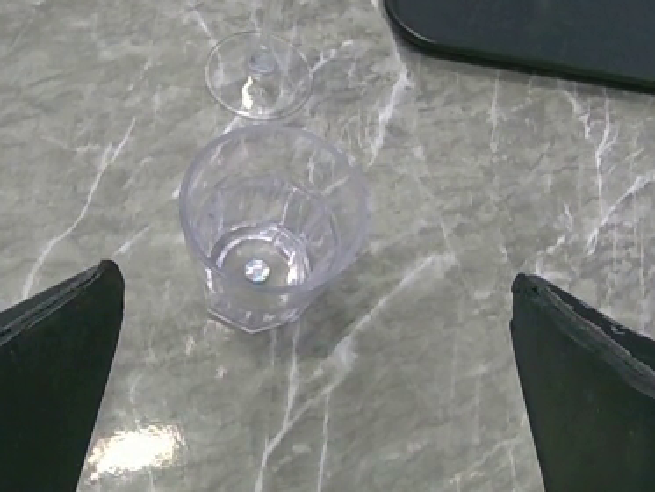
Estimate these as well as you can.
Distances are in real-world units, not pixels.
### Quick check: how far is point [225, 101] from point [164, 204]? Tell me briefly.
Close to 8.1 cm.

### Would you say point [543, 109] or point [204, 151] is farther from the camera? Tell me briefly.
I'd go with point [543, 109].

### Which is the closer of the two, point [431, 466] or point [320, 97]? Tell me briefly.
Going with point [431, 466].

### Now find how far point [297, 155] is from point [204, 151]. Tell me briefly.
Just about 5.6 cm.

### Along the viewing direction, how far away is point [164, 204]? Tell me briefly.
Roughly 39.4 cm from the viewpoint.

### Determine whether point [297, 155] is located at a distance greater than 20 cm from the camera. True or false?
True.

